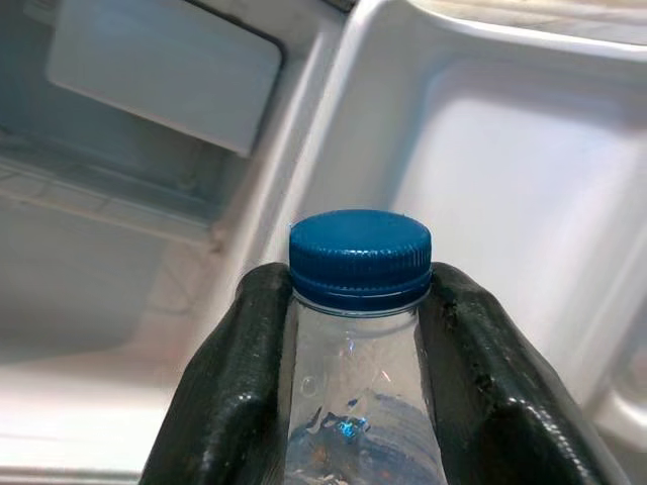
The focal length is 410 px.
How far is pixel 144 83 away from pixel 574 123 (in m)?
0.315

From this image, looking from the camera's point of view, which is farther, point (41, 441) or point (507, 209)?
point (41, 441)

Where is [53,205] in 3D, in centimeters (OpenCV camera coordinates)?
(-24.4, -2.8, 36.9)

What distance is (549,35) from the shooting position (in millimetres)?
177

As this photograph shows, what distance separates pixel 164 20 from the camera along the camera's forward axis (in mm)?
328

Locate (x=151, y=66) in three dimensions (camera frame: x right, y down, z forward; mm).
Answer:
(-142, -141, 337)

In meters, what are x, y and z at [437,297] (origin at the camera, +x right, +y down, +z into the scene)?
(0.022, 0.012, 0.079)

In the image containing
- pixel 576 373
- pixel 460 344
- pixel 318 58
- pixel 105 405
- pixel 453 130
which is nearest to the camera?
pixel 460 344

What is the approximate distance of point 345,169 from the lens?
8.03 inches

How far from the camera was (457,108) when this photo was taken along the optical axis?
0.206m

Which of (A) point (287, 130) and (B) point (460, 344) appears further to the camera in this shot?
(A) point (287, 130)

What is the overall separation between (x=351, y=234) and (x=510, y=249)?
133 mm

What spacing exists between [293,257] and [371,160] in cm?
13.6

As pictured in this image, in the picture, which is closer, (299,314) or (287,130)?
(299,314)

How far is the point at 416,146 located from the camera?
21.4cm

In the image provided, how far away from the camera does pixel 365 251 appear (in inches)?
2.86

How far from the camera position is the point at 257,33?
13.72 inches

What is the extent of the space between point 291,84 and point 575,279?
9.74 inches

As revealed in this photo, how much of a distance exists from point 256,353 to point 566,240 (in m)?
0.159

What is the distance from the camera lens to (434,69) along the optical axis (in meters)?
0.202

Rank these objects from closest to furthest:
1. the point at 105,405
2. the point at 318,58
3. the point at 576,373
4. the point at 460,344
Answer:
the point at 460,344, the point at 576,373, the point at 318,58, the point at 105,405

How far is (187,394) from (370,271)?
35 millimetres

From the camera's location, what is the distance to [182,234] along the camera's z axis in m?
0.446
